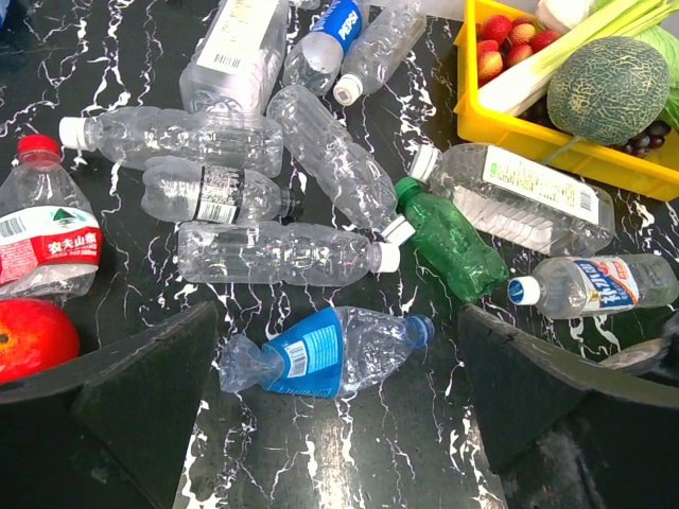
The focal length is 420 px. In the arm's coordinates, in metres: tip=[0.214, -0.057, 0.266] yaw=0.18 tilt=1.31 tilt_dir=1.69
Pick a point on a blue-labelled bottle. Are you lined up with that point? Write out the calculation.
Blue-labelled bottle: at (343, 349)
Going straight down, the gripper lands at: (278, 391)
Error right in the picture: about 0.052 m
Error up in the picture: about 0.035 m
Picture right, in the arm's axes = (cos(yaw), sin(yaw)) = (cos(0.18), sin(0.18)) = (0.984, 0.179)
Picture up, in the arm's axes = (-sin(yaw), cos(yaw)) = (-0.179, 0.984)
Move = error right * picture right + error up * picture up = 0.052 * (0.984, 0.179) + 0.035 * (-0.179, 0.984) = (0.045, 0.044) m
New position = tip + move = (0.214, -0.057) + (0.045, 0.044) = (0.259, -0.013) m
Length of the move = sqrt(0.045^2 + 0.044^2) = 0.063 m
Lined up (within 0.02 m)? 0.063 >= 0.02, so no
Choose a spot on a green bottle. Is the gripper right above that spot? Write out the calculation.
Green bottle: at (472, 267)
Going straight down, the gripper lands at: (278, 391)
Error right in the picture: about 0.184 m
Error up in the picture: about 0.122 m
Picture right, in the arm's axes = (cos(yaw), sin(yaw)) = (cos(0.18), sin(0.18)) = (0.984, 0.179)
Picture up, in the arm's axes = (-sin(yaw), cos(yaw)) = (-0.179, 0.984)
Move = error right * picture right + error up * picture up = 0.184 * (0.984, 0.179) + 0.122 * (-0.179, 0.984) = (0.159, 0.153) m
New position = tip + move = (0.214, -0.057) + (0.159, 0.153) = (0.373, 0.096) m
Length of the move = sqrt(0.159^2 + 0.153^2) = 0.221 m
Lined up (within 0.02 m)? 0.221 >= 0.02, so no
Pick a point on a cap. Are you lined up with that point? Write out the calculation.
Cap: at (347, 90)
Going straight down, the gripper lands at: (278, 391)
Error right in the picture: about 0.059 m
Error up in the picture: about 0.350 m
Picture right, in the arm's axes = (cos(yaw), sin(yaw)) = (cos(0.18), sin(0.18)) = (0.984, 0.179)
Picture up, in the arm's axes = (-sin(yaw), cos(yaw)) = (-0.179, 0.984)
Move = error right * picture right + error up * picture up = 0.059 * (0.984, 0.179) + 0.350 * (-0.179, 0.984) = (-0.005, 0.355) m
New position = tip + move = (0.214, -0.057) + (-0.005, 0.355) = (0.209, 0.298) m
Length of the move = sqrt((-0.005)^2 + 0.355^2) = 0.355 m
Lined up (within 0.02 m)? 0.355 >= 0.02, so no
